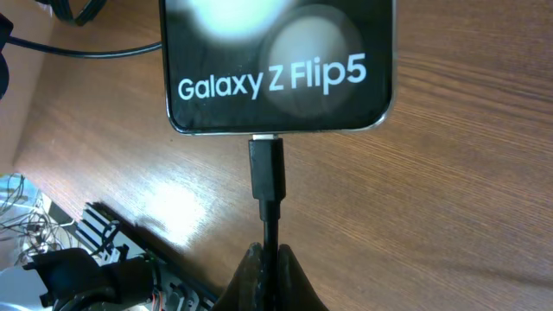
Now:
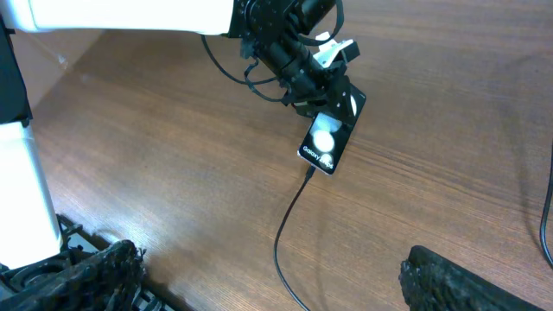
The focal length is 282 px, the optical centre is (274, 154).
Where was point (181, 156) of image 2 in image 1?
hidden
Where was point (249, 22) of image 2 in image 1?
moved
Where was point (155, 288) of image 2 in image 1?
[216, 290]
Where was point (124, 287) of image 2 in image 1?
on the gripper
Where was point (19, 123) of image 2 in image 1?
moved
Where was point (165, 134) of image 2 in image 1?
hidden
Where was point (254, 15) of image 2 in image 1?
moved
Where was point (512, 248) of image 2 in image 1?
out of view
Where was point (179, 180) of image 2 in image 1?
[214, 155]
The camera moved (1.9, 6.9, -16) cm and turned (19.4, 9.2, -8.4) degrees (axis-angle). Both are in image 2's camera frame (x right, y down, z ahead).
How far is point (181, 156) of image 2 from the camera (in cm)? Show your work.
Same point in image 1: hidden, so can't triangulate
Depth by eye ≈ 55.3 cm
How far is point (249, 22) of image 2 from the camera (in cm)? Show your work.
Same point in image 1: it moved, so can't triangulate
Depth by eye ≈ 29.4 cm
